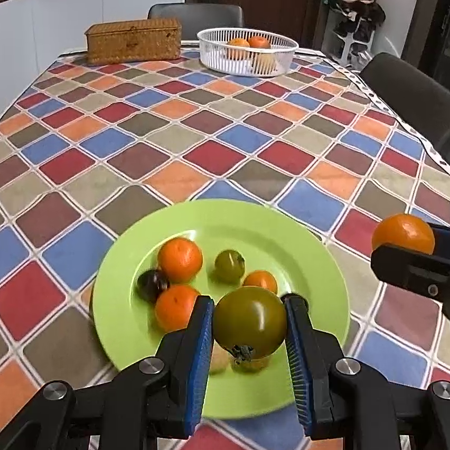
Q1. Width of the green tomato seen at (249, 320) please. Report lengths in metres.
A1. 0.025 metres

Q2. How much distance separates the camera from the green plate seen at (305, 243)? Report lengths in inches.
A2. 12.5 inches

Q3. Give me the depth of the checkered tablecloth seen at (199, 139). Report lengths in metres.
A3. 0.470 metres

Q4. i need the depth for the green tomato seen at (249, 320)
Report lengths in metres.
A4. 0.104 metres

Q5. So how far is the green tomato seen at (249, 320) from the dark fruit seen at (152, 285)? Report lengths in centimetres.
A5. 16.6 centimetres

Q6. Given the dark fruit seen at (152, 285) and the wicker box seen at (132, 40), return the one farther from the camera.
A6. the wicker box

